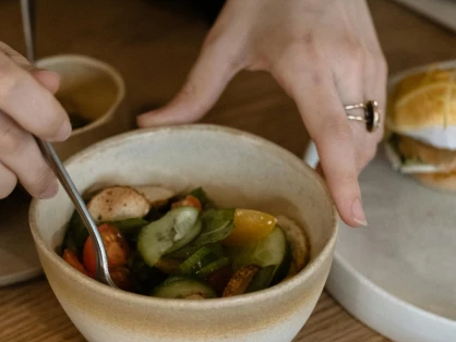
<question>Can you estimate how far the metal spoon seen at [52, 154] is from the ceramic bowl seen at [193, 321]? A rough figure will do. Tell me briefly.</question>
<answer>Close to 126 millimetres.</answer>
